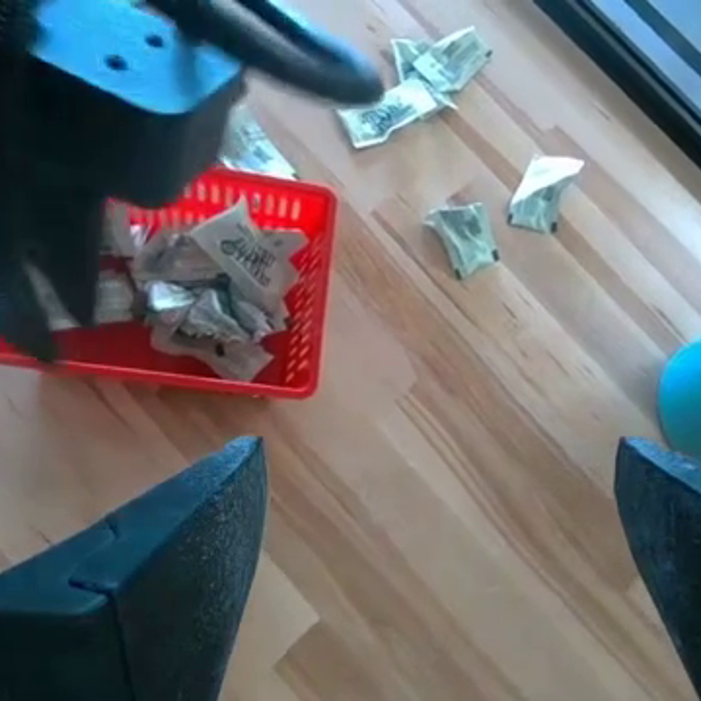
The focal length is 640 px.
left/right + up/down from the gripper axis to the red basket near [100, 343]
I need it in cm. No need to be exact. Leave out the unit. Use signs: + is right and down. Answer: [-16, 6]
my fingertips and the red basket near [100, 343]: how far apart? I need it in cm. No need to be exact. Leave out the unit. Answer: 27
